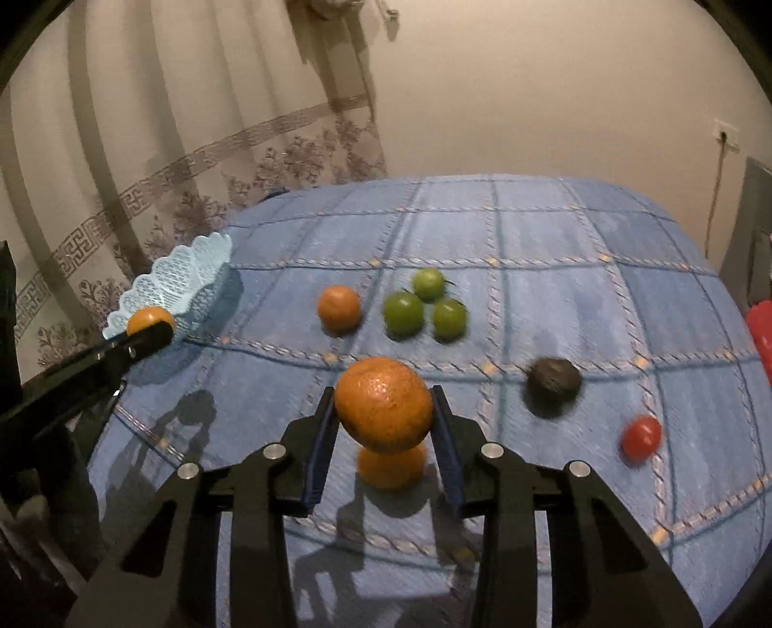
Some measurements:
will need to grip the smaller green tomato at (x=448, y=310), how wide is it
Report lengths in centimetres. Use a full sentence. The estimated width of the smaller green tomato at (x=448, y=310) is 2.6 centimetres.
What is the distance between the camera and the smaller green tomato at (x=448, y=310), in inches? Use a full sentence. The smaller green tomato at (x=448, y=310) sits 8.6 inches from the camera.
